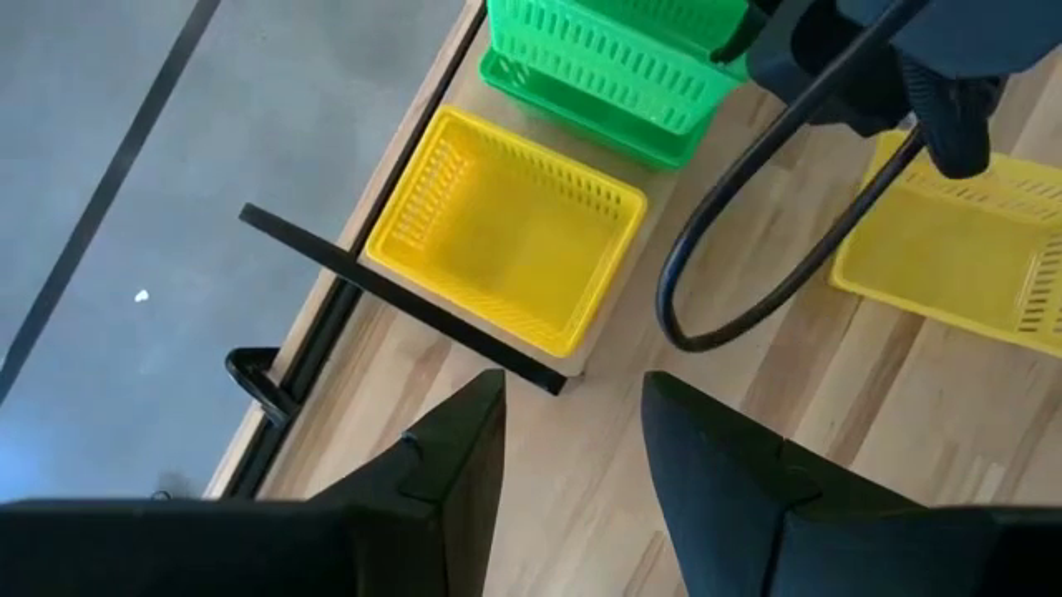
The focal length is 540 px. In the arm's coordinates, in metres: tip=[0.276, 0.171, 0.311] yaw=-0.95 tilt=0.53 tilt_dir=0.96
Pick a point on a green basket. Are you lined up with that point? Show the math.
Green basket: at (569, 106)
Going straight down, the gripper lands at: (627, 387)
Offset right in the image ≈ -0.038 m
Offset up in the image ≈ 0.218 m
Image right, in the arm's axes = (cos(yaw), sin(yaw)) = (cos(-0.95), sin(-0.95)) = (0.582, -0.813)
Image up, in the arm's axes = (-sin(yaw), cos(yaw)) = (0.813, 0.582)
Move = offset right × image right + offset up × image up = -0.038 × (0.582, -0.813) + 0.218 × (0.813, 0.582) = (0.155, 0.158) m
Goal = tip + move = (0.276, 0.171) + (0.155, 0.158) = (0.431, 0.329) m
Distance to move = √(0.155² + 0.158²) = 0.221 m
Lined up (within 0.02 m)? 0.221 ≥ 0.02, so no
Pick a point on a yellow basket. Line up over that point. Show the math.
Yellow basket: at (506, 226)
Going straight down, the gripper lands at: (627, 387)
Offset right in the image ≈ -0.090 m
Offset up in the image ≈ 0.126 m
Image right, in the arm's axes = (cos(yaw), sin(yaw)) = (cos(-0.95), sin(-0.95)) = (0.582, -0.813)
Image up, in the arm's axes = (-sin(yaw), cos(yaw)) = (0.813, 0.582)
Move = offset right × image right + offset up × image up = -0.090 × (0.582, -0.813) + 0.126 × (0.813, 0.582) = (0.050, 0.147) m
Goal = tip + move = (0.276, 0.171) + (0.050, 0.147) = (0.326, 0.318) m
Distance to move = √(0.050² + 0.147²) = 0.155 m
Lined up before moving (within 0.02 m)? 0.155 ≥ 0.02, so no
